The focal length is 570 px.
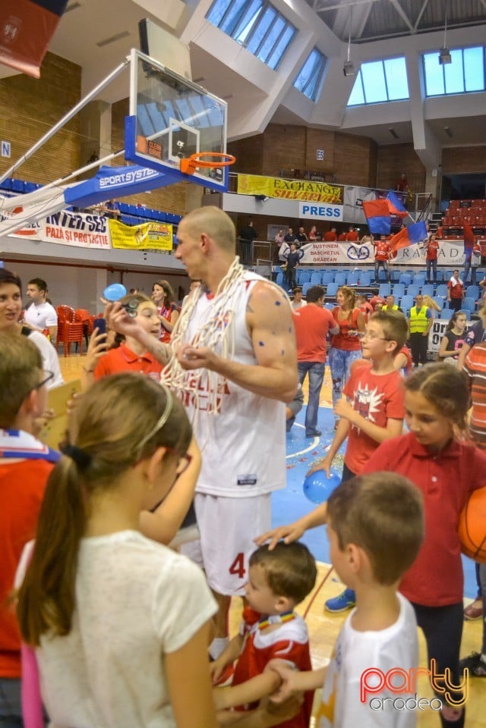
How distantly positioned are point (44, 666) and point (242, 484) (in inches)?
51.9

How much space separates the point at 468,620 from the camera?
3340 millimetres

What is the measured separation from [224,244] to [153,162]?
471 cm

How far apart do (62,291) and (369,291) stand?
1076cm

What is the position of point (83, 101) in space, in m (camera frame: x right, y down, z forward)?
(-2.03, -3.34, 7.20)

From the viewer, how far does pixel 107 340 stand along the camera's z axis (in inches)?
138

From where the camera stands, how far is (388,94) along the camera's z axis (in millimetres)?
25109

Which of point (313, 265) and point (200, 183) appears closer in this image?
point (200, 183)

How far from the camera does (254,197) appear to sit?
77.4 feet

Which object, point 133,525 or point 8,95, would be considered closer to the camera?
point 133,525

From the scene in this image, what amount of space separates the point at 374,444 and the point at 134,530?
2247mm

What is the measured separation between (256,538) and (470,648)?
167 cm

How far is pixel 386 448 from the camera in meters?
2.23

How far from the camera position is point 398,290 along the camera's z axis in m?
19.5

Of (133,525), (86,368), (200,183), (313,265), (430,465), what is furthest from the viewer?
(313,265)

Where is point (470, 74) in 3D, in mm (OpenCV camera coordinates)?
(9551, -12166, 23734)

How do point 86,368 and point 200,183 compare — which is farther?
point 200,183

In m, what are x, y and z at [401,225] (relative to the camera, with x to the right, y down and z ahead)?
(6.91, -6.05, 24.67)

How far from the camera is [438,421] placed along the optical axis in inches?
81.2

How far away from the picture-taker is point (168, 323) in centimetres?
698

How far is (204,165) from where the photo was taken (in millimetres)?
6785

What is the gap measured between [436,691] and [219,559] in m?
0.98

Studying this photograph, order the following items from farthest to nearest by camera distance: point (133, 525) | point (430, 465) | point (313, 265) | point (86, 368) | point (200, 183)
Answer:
point (313, 265) → point (200, 183) → point (86, 368) → point (430, 465) → point (133, 525)
